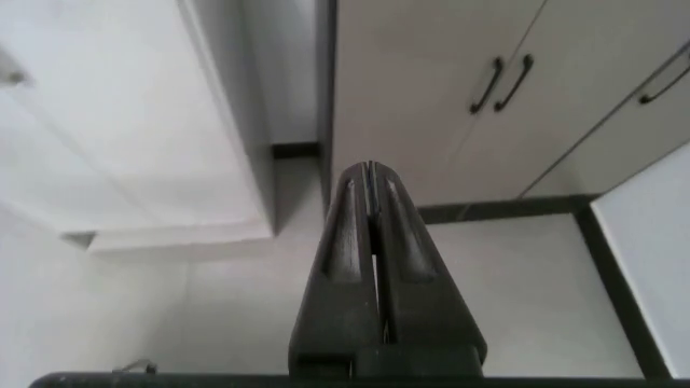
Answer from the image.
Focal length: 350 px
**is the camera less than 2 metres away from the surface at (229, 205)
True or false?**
true

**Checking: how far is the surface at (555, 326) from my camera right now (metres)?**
~1.121 metres

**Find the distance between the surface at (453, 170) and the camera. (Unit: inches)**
~36.3 inches

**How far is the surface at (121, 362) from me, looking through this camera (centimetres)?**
~98.4 centimetres

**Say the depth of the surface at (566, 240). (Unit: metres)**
~1.235 metres

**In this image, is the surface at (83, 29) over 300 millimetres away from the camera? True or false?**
true

